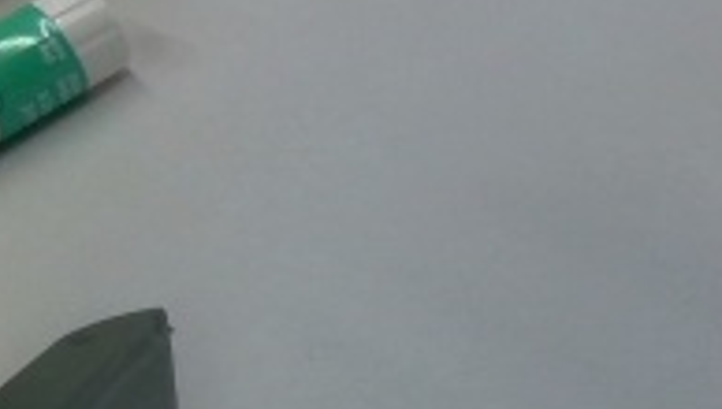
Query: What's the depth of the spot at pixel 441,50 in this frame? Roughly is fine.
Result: 9 inches
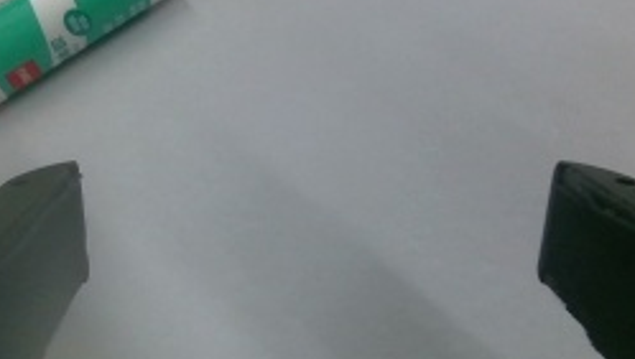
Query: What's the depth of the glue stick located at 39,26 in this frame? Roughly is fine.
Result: 6 inches
